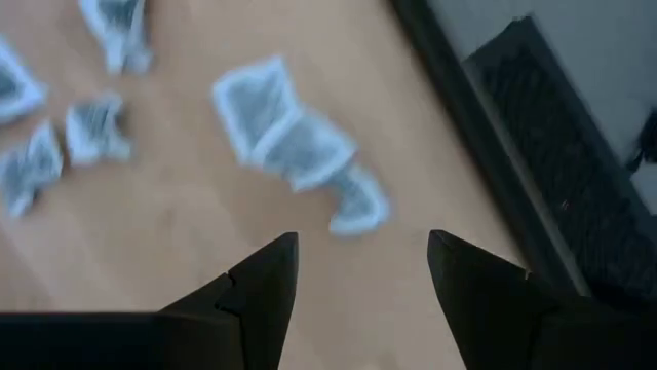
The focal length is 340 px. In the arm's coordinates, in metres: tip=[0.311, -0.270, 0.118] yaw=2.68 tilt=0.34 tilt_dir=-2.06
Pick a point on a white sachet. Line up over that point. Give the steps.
White sachet: at (108, 27)
Where the gripper would land: (345, 212)
Gap right in the image ≈ -0.148 m
Gap up in the image ≈ 0.116 m
Image right, in the arm's axes = (cos(yaw), sin(yaw)) = (cos(2.68), sin(2.68)) = (-0.895, 0.445)
Image up, in the arm's axes = (-sin(yaw), cos(yaw)) = (-0.445, -0.895)
Move = gap right · image right + gap up · image up = -0.148 · (-0.895, 0.445) + 0.116 · (-0.445, -0.895) = (0.081, -0.170) m
New position = tip + move = (0.311, -0.270) + (0.081, -0.170) = (0.392, -0.440) m
Length of the move = √(0.081² + (-0.170)²) = 0.188 m
Lined up before moving (within 0.02 m)? 0.188 ≥ 0.02, so no
